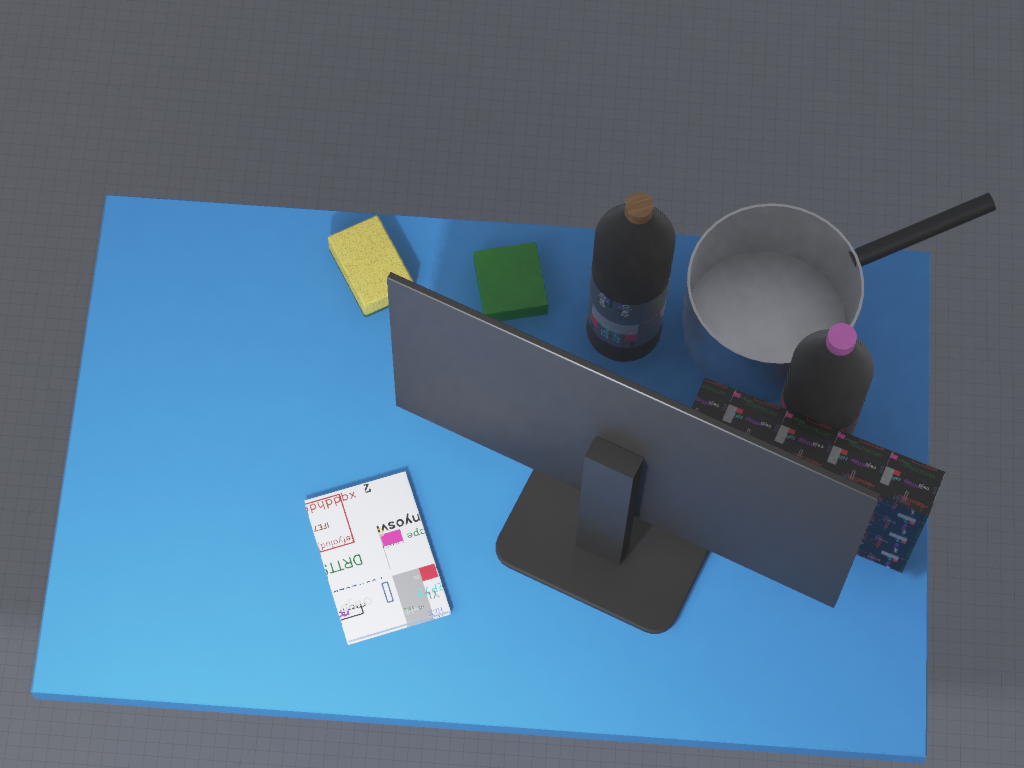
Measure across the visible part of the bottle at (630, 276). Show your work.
Physical span ≈ 8.5 cm
Opposite edges: (591, 271), (668, 282)
Span in the image = sqrt((668 - 591)^2 + (282 - 271)^2) = 78 px
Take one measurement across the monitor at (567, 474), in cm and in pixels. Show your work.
Physical span ≈ 52.7 cm
Opposite edges: (395, 396), (838, 597)
Span in the image = sqrt((838 - 395)^2 + (597 - 396)^2) = 486 px
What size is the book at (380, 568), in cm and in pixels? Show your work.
Physical span ≈ 17.5 cm
Opposite edges: (355, 486), (399, 629)
Span in the image = sqrt((399 - 355)^2 + (629 - 486)^2) = 150 px
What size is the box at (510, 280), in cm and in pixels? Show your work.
Physical span ≈ 8.9 cm
Opposite edges: (504, 246), (517, 318)
Span in the image = sqrt((517 - 504)^2 + (318 - 246)^2) = 73 px
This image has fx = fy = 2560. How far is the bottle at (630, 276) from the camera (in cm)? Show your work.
Depth = focal length * physical span / span in the image = 2560 * 8.5 / 78 = 279.0 cm
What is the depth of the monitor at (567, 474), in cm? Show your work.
Depth = focal length * physical span / span in the image = 2560 * 52.7 / 486 = 277.6 cm
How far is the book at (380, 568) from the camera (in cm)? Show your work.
Depth = focal length * physical span / span in the image = 2560 * 17.5 / 150 = 298.7 cm
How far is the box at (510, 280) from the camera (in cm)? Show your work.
Depth = focal length * physical span / span in the image = 2560 * 8.9 / 73 = 312.1 cm
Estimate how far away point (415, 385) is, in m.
2.748
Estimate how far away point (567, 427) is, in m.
2.650
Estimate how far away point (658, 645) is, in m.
2.836
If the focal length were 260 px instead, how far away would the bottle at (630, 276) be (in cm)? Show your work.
Depth = focal length * physical span / span in the image = 260 * 8.5 / 78 = 28.3 cm
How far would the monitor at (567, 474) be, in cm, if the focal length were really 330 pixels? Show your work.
Depth = focal length * physical span / span in the image = 330 * 52.7 / 486 = 35.8 cm
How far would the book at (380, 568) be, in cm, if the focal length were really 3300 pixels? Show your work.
Depth = focal length * physical span / span in the image = 3300 * 17.5 / 150 = 385.0 cm
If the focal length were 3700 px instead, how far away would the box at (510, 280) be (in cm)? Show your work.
Depth = focal length * physical span / span in the image = 3700 * 8.9 / 73 = 451.1 cm
